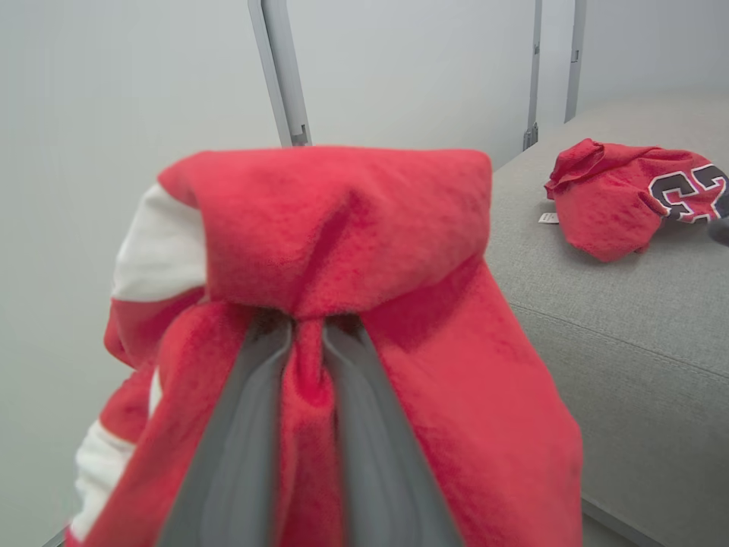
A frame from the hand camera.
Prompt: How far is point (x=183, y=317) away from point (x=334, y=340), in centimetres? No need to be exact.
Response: 4

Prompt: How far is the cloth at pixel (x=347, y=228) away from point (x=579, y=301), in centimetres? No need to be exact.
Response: 41

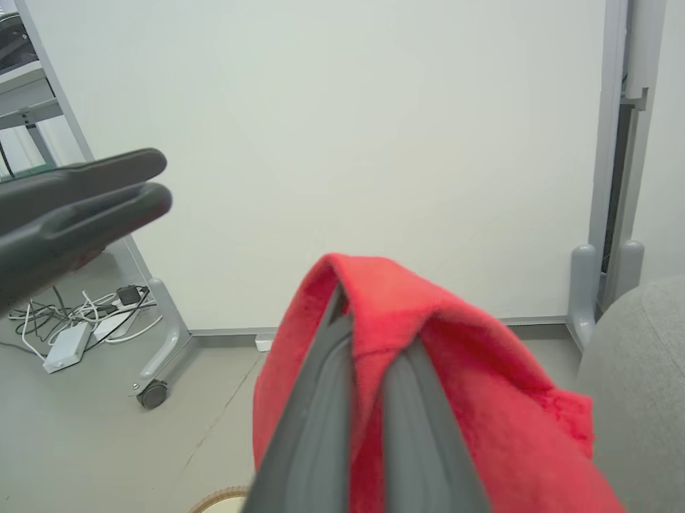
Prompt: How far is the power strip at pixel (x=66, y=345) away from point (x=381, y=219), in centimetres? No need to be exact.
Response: 112

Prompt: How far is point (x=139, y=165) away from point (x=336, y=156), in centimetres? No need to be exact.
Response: 54

